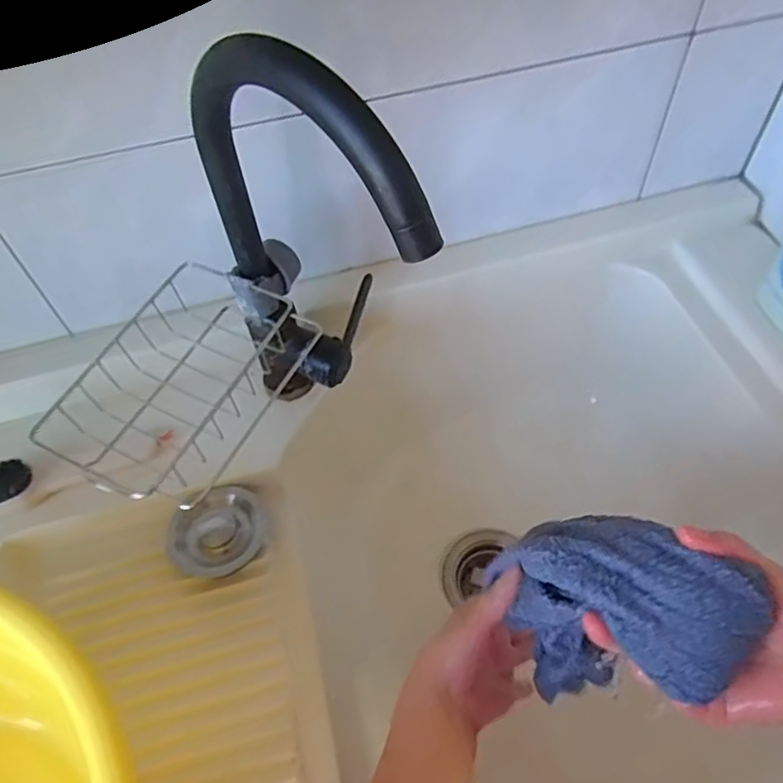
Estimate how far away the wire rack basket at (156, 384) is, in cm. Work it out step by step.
Edges: (268, 290), (95, 487)
True size ~ 19.8 cm
Size in the image = sqrt((268 - 95)**2 + (487 - 290)**2) = 262 px
Focal length ~ 630 px
Depth = focal length * true size / size in the image = 630 * 19.8 / 262 = 47.6 cm
